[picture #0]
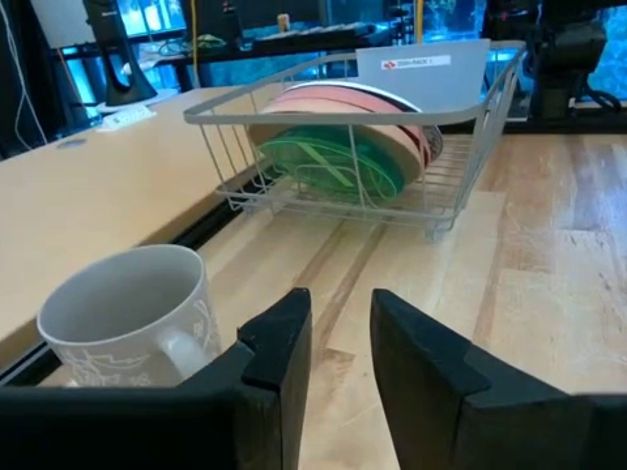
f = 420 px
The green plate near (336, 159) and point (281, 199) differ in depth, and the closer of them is the green plate near (336, 159).
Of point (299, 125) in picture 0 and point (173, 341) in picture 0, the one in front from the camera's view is point (173, 341) in picture 0.
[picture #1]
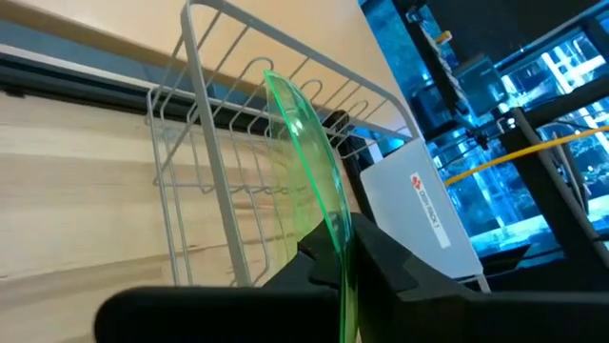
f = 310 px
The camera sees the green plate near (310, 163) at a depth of 9.4cm.
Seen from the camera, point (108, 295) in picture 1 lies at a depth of 21.8cm.
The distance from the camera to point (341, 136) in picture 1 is 55.7cm.
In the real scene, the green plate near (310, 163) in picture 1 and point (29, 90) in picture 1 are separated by 27.3cm, point to point.
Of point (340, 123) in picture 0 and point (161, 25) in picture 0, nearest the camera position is point (340, 123) in picture 0.
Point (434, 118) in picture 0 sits 33.3cm from the camera.
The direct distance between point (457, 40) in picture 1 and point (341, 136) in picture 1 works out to 278.3cm.
